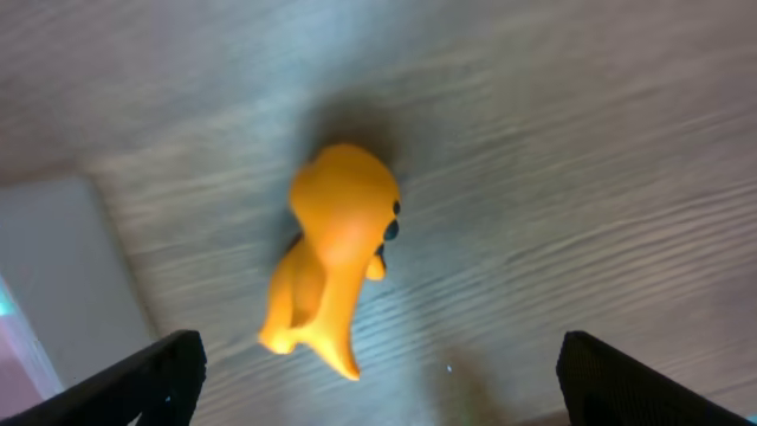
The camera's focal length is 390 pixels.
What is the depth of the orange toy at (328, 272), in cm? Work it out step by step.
True size ≈ 12.5 cm
Endpoints: (312, 348), (356, 146)
Size in the image = √((356 - 312)² + (348 - 146)²) = 207 px
Distance from the camera = focal length × true size / size in the image = 390 × 12.5 / 207 = 23.6 cm
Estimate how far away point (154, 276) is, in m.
0.284
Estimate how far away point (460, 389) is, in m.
0.345
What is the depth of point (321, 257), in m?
0.224
